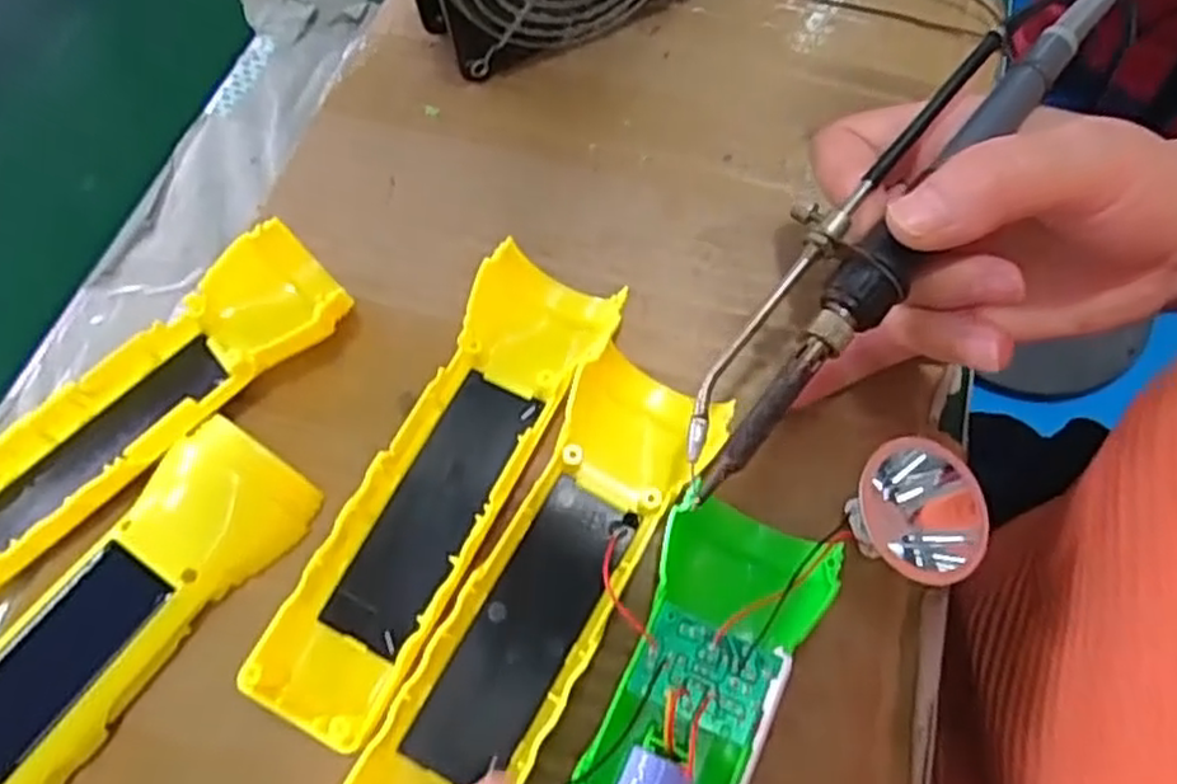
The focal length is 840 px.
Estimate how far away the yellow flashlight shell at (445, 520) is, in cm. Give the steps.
Opposite edges: (556, 280), (286, 723)
True size: about 17.1 cm
Apparent size = sqrt((556 - 286)^2 + (723 - 280)^2) = 519 px
Distance from the camera = focal length * true size / apparent size = 840 * 17.1 / 519 = 27.7 cm
